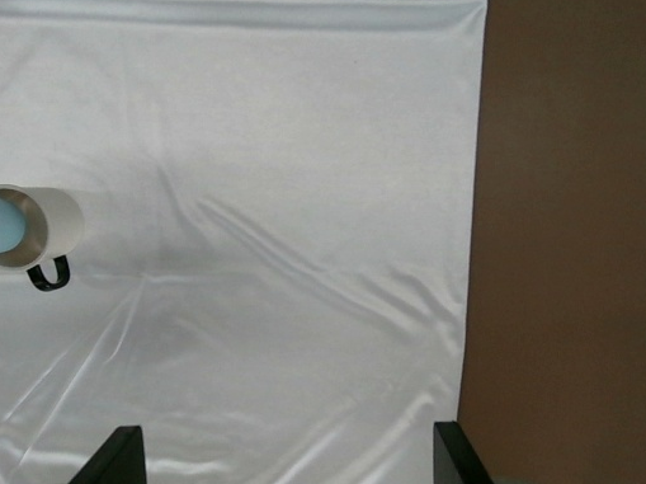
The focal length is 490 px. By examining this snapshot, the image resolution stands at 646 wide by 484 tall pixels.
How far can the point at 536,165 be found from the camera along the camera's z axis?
50.1 centimetres

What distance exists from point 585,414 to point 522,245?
201mm

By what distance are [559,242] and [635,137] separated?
0.422 feet

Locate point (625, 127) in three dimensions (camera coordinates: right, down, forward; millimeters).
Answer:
(306, -116, 496)

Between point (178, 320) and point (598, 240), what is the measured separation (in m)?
0.445

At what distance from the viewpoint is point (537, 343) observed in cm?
51.7

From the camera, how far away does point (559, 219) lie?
19.83 inches

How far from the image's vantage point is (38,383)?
520mm

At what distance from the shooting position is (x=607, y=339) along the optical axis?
0.514m

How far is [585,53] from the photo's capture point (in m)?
0.490

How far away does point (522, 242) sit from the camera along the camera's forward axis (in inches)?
19.96

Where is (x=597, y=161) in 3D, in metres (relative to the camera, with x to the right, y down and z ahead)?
(0.279, -0.081, 0.499)

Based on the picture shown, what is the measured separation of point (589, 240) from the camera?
505 mm

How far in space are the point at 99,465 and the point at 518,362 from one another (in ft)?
1.589
